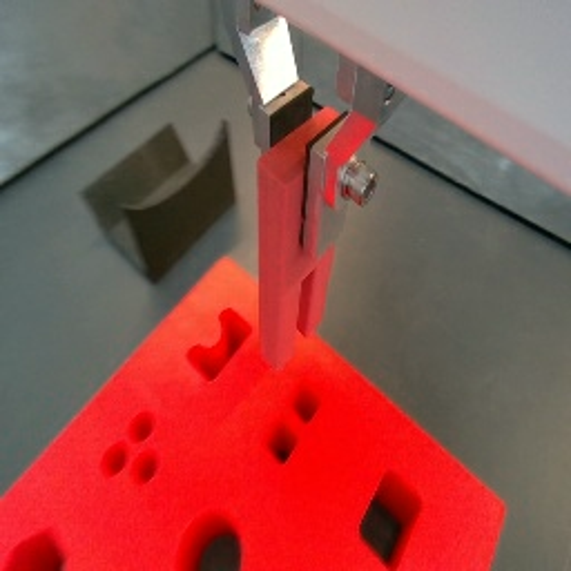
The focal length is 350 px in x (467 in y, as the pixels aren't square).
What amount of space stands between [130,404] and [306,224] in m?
0.16

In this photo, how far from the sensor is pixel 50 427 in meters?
0.28

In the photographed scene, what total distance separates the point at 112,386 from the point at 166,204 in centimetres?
13.4

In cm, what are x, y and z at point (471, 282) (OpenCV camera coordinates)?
(18.4, -0.4, 33.2)

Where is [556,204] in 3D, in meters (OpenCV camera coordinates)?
(0.281, -0.064, 0.350)

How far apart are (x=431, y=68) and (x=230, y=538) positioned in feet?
0.78

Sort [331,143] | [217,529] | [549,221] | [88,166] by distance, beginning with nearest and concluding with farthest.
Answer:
1. [331,143]
2. [217,529]
3. [549,221]
4. [88,166]

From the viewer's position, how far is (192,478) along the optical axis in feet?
0.68

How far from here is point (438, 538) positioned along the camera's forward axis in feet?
0.62

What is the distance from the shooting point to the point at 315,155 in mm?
114

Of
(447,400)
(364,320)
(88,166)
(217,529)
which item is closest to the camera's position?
(217,529)

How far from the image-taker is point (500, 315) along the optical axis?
0.31 metres

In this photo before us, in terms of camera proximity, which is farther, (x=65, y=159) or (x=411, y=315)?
(x=65, y=159)

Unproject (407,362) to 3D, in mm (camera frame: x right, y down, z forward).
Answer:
(108, 47, 294)

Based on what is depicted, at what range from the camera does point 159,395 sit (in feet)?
0.76

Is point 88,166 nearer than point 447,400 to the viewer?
No

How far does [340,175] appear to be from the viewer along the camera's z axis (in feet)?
0.37

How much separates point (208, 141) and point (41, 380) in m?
0.28

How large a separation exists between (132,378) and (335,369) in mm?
138

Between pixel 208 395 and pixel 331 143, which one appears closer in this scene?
pixel 331 143

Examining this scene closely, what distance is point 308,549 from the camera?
0.19 meters

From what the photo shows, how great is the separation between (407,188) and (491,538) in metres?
0.28

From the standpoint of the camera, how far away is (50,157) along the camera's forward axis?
1.458 ft
